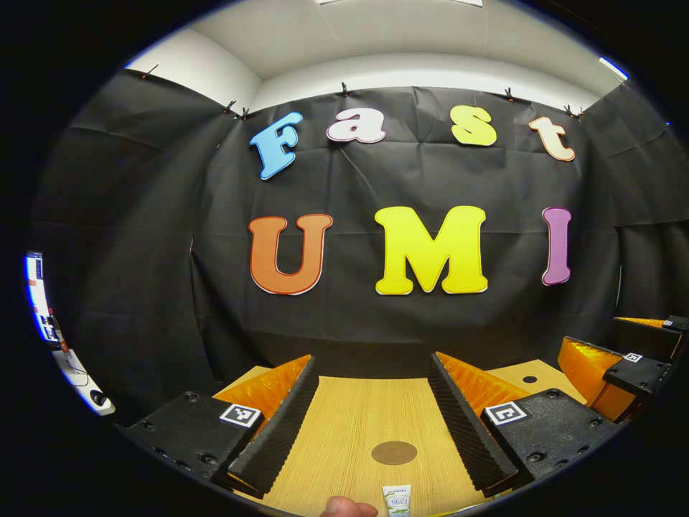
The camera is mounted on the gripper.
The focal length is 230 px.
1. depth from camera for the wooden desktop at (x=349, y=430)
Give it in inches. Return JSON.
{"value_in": 14.8}
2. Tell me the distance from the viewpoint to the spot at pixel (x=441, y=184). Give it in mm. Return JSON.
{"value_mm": 644}
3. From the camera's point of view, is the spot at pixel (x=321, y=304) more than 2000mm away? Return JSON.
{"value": false}
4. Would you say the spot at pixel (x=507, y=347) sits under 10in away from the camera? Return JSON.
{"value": false}
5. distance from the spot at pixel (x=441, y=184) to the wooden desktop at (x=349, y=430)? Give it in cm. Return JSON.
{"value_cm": 81.0}
